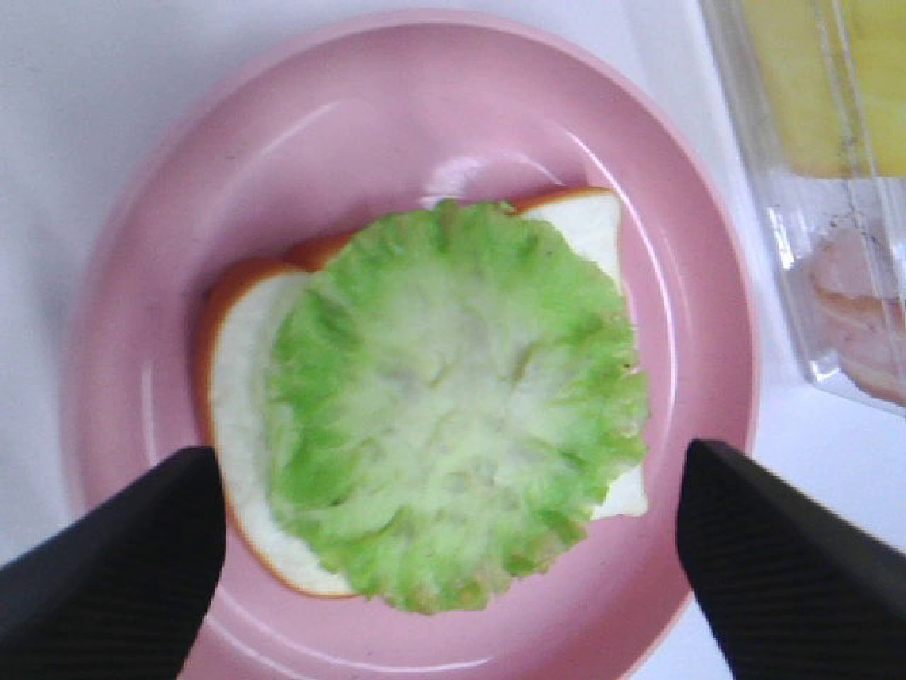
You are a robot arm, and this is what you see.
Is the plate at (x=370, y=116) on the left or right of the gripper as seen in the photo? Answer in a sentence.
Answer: The answer is left.
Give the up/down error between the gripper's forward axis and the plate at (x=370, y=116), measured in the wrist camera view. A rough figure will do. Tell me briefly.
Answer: 54 mm up in the tool frame.
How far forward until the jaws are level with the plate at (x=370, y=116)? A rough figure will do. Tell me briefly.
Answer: Roughly 98 mm.
